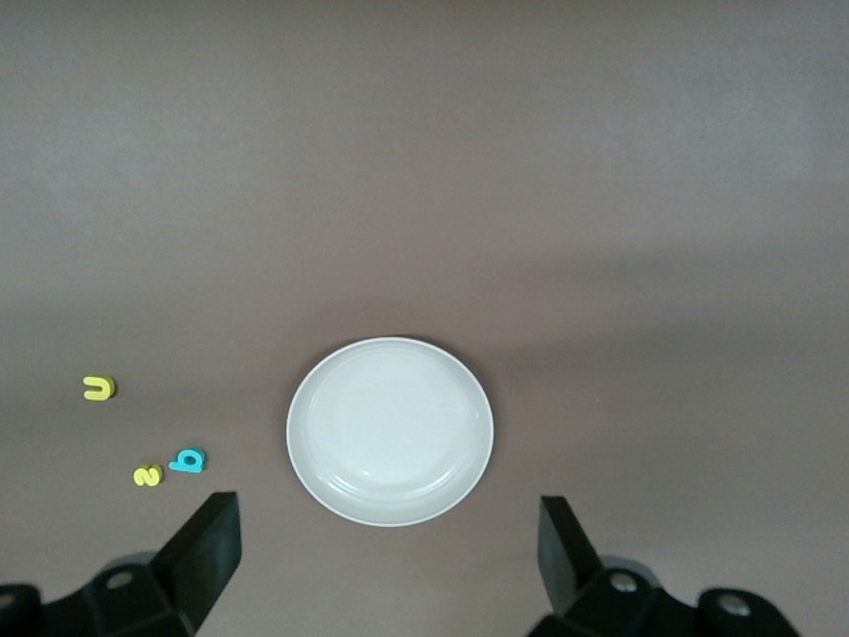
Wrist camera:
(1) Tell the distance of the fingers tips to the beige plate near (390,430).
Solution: 0.355 m.
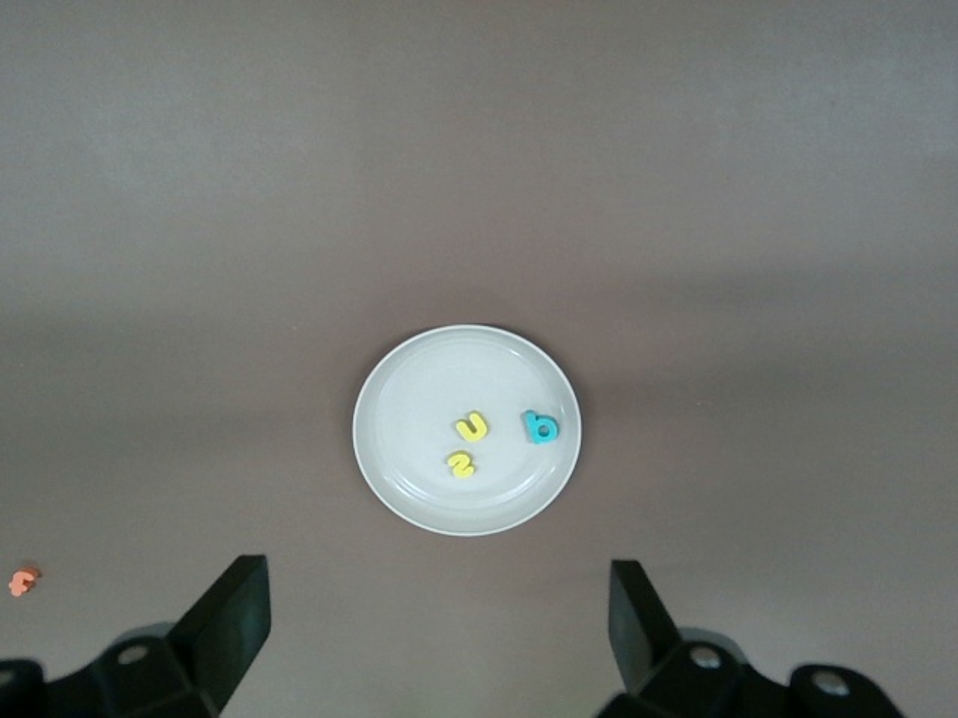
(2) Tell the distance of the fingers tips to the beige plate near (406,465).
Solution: 0.375 m.
